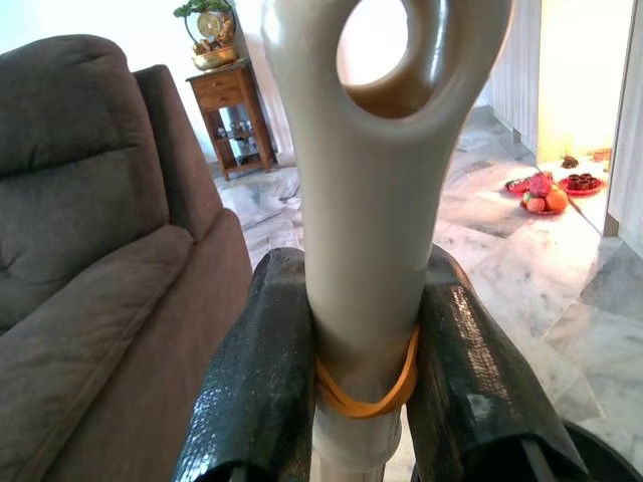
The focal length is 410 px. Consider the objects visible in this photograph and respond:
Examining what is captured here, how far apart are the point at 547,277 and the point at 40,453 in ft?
4.246

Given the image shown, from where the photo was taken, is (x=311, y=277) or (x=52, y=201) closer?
(x=311, y=277)

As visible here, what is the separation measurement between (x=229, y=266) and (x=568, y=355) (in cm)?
86.1

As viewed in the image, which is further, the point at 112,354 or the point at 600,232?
the point at 600,232

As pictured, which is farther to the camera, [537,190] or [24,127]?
[537,190]

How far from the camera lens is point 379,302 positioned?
6.6cm

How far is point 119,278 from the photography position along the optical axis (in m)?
0.745

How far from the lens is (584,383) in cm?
92.6

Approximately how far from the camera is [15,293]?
2.838 ft

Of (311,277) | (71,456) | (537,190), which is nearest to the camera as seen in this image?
(311,277)

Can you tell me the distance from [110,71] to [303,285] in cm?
92.1

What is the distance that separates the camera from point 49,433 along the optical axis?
471 mm

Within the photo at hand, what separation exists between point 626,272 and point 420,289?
1.441 metres

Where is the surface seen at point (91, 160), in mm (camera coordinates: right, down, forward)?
(-464, -158, 819)

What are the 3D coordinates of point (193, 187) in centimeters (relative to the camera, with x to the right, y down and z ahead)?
(-30.3, -12.0, 95.1)

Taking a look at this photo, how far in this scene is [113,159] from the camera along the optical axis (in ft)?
2.688

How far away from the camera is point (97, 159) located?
32.21 inches

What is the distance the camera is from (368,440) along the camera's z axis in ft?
0.280

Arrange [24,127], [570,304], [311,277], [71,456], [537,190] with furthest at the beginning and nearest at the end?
[537,190], [570,304], [24,127], [71,456], [311,277]

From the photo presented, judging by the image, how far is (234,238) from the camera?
107.3cm

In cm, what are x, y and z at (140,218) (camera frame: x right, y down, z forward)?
(-37.7, -4.3, 83.9)

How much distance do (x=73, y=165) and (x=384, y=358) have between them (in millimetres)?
925
